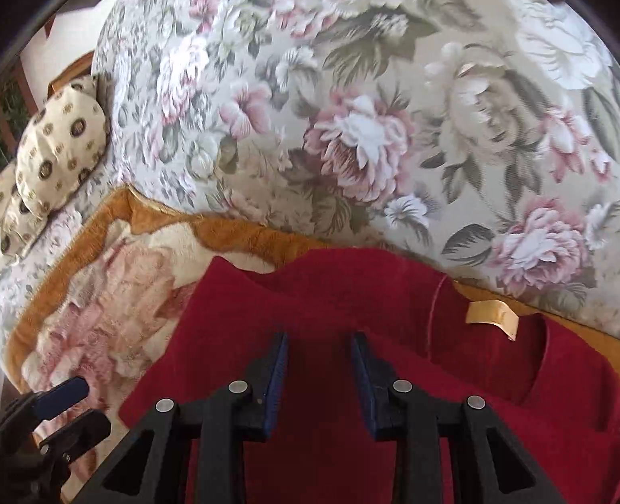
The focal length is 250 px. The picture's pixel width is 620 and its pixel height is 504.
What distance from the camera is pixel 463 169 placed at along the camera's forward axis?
129mm

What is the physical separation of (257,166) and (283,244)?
0.078 metres

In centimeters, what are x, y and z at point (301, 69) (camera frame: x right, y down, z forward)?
(-0.7, -14.3, 15.4)

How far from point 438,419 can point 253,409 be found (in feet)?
0.197

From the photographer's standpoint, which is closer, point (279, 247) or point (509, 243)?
point (509, 243)

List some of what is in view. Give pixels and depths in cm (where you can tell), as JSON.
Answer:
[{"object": "tan label", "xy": [491, 315], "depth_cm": 12.7}, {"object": "patterned pillow", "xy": [58, 149]}]

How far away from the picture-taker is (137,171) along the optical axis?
33.5cm

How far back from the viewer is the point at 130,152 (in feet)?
1.053

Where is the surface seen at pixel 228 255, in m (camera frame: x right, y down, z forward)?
(-0.081, 0.003, 0.237)

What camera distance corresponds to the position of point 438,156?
13.4cm

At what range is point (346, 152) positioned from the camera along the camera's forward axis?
166 millimetres

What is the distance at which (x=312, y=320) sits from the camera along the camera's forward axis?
13.5 centimetres

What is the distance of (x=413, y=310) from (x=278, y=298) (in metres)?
0.088

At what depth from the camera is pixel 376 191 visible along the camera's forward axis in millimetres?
170

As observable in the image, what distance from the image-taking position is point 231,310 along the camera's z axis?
14.4 centimetres

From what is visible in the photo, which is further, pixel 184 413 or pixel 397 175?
pixel 397 175

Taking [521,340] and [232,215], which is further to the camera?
[232,215]

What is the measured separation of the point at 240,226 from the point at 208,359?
0.513 ft
